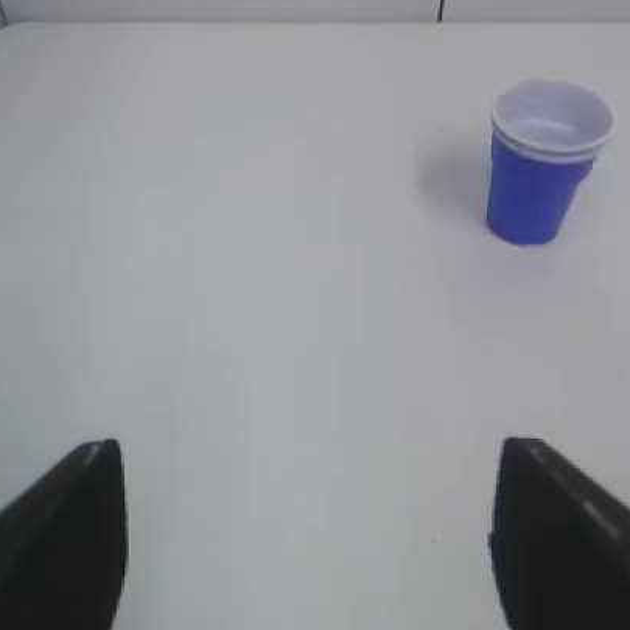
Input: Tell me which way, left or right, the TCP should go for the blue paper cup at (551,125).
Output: right
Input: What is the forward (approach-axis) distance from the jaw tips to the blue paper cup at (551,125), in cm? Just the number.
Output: 40.9
